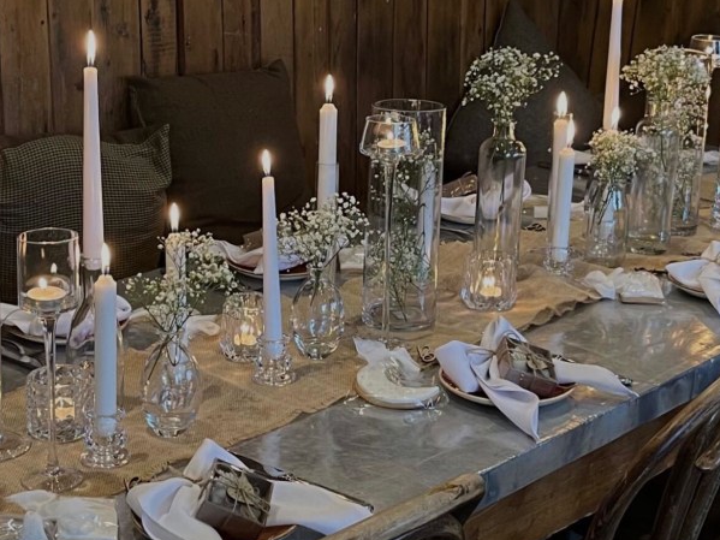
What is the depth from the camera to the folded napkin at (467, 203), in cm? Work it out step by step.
Edge pixels: (441, 213), (531, 196)
Physical span across the line of sight ≈ 18.8 cm
Span in pixels = √((531 − 441)² + (213 − 196)²) = 92 px
Focal length ≈ 1390 px
Depth = focal length × physical span / span in pixels = 1390 × 18.8 / 92 = 284.0 cm
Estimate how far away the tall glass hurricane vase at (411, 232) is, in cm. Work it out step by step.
Edge pixels: (405, 99), (392, 334)
Physical span across the line of sight ≈ 37.8 cm
Span in pixels = √((405 − 392)² + (334 − 99)²) = 235 px
Depth = focal length × physical span / span in pixels = 1390 × 37.8 / 235 = 223.6 cm
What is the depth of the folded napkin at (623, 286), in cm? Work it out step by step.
Edge pixels: (581, 282), (664, 292)
Physical span across the line of sight ≈ 14.6 cm
Span in pixels = √((664 − 581)² + (292 − 282)²) = 84 px
Depth = focal length × physical span / span in pixels = 1390 × 14.6 / 84 = 241.6 cm
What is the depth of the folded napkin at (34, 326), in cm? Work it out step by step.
Edge pixels: (0, 323), (132, 313)
Physical span across the line of sight ≈ 20.0 cm
Span in pixels = √((132 − 0)² + (323 − 313)²) = 132 px
Depth = focal length × physical span / span in pixels = 1390 × 20.0 / 132 = 210.6 cm
